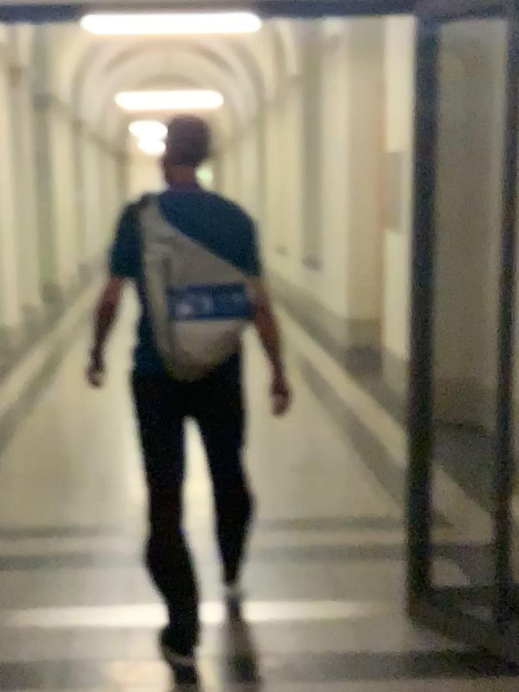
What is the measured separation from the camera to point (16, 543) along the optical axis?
4.53 metres

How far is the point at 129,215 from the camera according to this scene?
139 inches

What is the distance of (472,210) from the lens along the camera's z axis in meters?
3.75

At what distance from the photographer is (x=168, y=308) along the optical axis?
343 centimetres

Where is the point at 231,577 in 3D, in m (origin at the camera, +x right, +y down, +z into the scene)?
(-0.09, 0.78, 3.59)

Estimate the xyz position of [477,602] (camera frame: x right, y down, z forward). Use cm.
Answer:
(75, 89, 372)

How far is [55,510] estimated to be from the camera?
4.94 m

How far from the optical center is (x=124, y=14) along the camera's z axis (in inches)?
142

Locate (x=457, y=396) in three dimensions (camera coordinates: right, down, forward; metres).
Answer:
(0.70, 0.18, 3.80)

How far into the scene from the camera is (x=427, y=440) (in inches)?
151

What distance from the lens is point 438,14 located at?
3.51 metres

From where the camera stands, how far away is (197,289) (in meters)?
3.43
